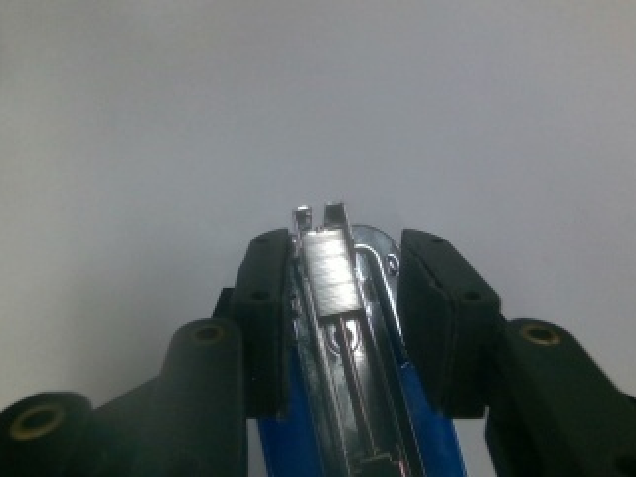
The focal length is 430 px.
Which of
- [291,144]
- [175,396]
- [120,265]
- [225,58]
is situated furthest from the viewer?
[225,58]

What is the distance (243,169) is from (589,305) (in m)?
0.135

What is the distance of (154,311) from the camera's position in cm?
14.8

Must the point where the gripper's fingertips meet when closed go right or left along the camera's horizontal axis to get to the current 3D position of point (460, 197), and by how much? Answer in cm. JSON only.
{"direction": "right", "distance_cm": 4.9}

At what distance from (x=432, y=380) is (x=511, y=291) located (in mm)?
85

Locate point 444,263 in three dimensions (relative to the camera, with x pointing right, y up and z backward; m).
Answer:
(0.025, -0.005, -0.086)

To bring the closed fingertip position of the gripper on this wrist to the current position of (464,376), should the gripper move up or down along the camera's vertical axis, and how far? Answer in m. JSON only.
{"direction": "down", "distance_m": 0.018}

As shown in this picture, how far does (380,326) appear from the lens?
97 millimetres

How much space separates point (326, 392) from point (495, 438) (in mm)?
49

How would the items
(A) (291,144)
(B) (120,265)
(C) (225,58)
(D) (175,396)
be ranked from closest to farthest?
(D) (175,396) < (B) (120,265) < (A) (291,144) < (C) (225,58)

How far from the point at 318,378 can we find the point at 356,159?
9.4 centimetres

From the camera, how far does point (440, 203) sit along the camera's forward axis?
168 millimetres

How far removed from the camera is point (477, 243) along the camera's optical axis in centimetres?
16.0

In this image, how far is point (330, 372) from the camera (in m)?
0.111

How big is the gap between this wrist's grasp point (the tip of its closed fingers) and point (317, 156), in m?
0.075

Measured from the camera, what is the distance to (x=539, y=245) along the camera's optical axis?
16.0 centimetres

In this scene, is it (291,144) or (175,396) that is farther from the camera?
(291,144)

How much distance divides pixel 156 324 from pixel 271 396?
8.5cm

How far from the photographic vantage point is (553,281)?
0.154m

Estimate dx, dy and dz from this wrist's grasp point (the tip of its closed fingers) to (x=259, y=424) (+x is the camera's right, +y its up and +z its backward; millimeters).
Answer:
(-22, -43, -2)

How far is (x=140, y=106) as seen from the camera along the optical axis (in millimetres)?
188

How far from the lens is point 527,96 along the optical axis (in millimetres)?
191

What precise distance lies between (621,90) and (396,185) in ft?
0.376

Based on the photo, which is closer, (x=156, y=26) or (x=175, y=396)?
(x=175, y=396)

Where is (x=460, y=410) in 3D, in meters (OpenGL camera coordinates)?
(0.025, -0.031, -0.077)

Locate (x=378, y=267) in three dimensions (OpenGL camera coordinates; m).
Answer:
(0.016, -0.008, -0.114)

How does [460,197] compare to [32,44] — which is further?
[32,44]
